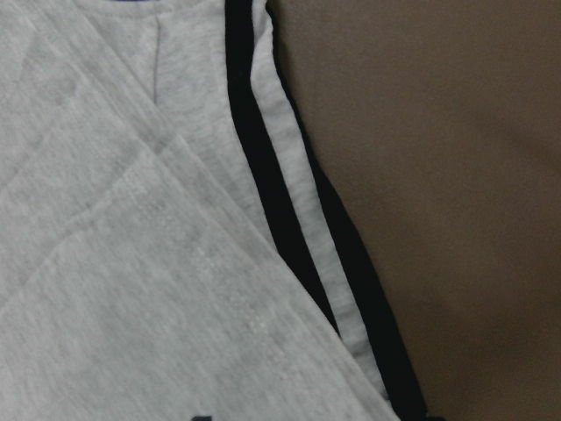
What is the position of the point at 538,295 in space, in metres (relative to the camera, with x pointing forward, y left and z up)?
(0.134, -0.085, -0.029)

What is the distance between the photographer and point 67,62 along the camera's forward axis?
6.95 inches

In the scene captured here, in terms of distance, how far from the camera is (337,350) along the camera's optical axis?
0.141m

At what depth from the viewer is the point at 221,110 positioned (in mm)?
160

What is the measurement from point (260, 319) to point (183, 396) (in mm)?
45

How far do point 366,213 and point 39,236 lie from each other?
0.140 metres

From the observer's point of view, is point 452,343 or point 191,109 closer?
point 452,343

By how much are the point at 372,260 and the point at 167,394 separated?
95mm

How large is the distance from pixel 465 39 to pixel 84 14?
0.510 feet

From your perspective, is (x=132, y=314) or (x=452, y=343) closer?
(x=452, y=343)

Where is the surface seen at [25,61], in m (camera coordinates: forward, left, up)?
(0.181, 0.115, 0.066)

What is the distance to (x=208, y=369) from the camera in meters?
0.153

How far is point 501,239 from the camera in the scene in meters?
0.137

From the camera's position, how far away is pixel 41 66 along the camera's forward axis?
0.588ft

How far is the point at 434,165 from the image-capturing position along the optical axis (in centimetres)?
14.2

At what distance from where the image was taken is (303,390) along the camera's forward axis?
0.470ft

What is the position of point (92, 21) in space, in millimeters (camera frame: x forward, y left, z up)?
(175, 82, 81)

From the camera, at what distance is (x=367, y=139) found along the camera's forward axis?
148 mm

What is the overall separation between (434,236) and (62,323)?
0.153m

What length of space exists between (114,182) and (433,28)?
0.137m

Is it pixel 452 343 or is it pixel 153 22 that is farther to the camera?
pixel 153 22
